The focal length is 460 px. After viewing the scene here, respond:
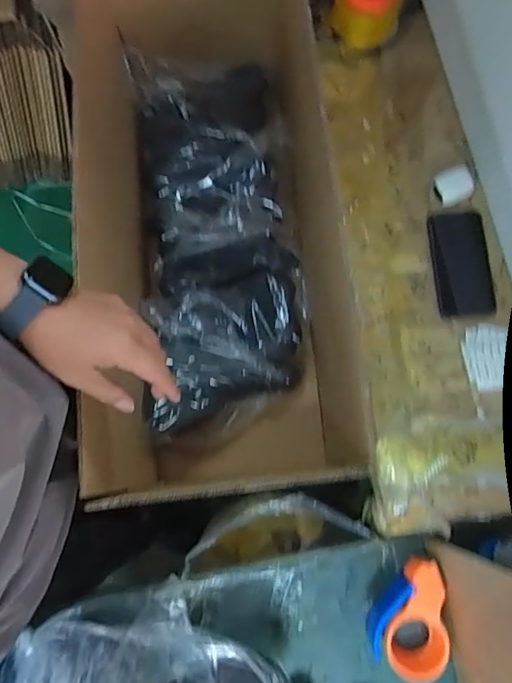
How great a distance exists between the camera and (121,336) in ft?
1.365

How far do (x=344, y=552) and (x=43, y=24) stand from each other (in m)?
1.213

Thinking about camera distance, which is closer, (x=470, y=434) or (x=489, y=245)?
(x=470, y=434)

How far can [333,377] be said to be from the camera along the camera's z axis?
71.8 cm

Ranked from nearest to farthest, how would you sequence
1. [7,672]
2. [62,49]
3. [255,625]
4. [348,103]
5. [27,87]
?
[7,672]
[255,625]
[348,103]
[62,49]
[27,87]

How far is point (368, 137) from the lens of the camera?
2.457ft

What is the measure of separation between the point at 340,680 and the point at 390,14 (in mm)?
1034

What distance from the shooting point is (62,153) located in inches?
55.40

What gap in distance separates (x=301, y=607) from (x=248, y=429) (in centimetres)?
28.6

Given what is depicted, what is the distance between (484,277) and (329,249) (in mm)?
233

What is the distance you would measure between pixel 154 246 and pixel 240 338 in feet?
0.865

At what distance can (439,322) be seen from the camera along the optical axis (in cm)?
67.7

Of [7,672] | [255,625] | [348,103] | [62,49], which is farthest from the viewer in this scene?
[62,49]

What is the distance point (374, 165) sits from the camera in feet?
2.391

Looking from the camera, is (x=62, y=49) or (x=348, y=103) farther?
(x=62, y=49)

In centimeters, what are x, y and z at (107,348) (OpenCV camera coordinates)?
(-13.1, 0.6, 40.9)

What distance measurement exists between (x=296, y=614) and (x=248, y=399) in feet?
1.067

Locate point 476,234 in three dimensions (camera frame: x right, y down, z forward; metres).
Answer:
(0.334, -0.162, 0.699)

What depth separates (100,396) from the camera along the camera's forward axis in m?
0.435

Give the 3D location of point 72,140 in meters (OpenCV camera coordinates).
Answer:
(-0.534, -0.587, 1.344)

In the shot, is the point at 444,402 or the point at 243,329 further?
the point at 243,329

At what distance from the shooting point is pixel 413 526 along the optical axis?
61.5 cm

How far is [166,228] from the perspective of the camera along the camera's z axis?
82.6 centimetres
